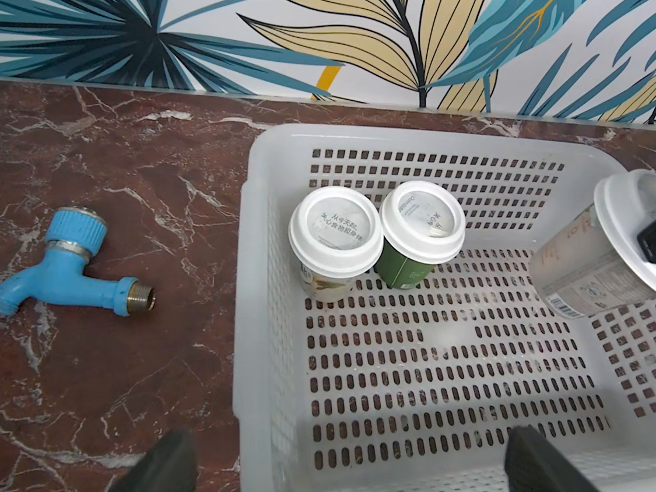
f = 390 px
The small blue tap fitting at (63, 273) is it farther from camera than pixel (579, 27)? no
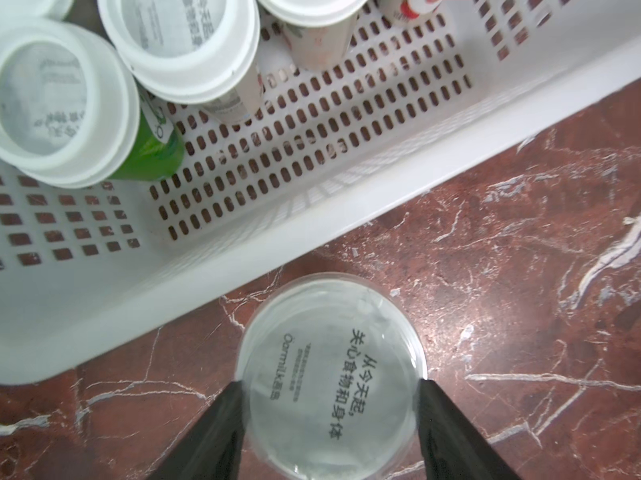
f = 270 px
The counter at (549, 270) is it farther from camera than the basket at (178, 286)? yes
